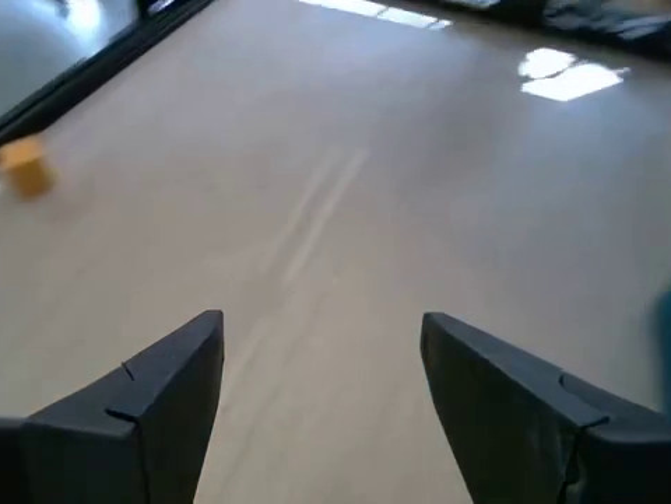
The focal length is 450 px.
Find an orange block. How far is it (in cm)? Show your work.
Location: (25, 165)
Edge pixels: (14, 140), (32, 198)
Apparent size = √((32 − 14)² + (198 − 140)²) = 61 px
True size ≈ 4.7 cm
Depth = focal length × true size ÷ apparent size = 450 × 4.7 ÷ 61 = 34.7 cm
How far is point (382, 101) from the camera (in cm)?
45.9
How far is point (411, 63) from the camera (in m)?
0.503
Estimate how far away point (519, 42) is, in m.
0.530
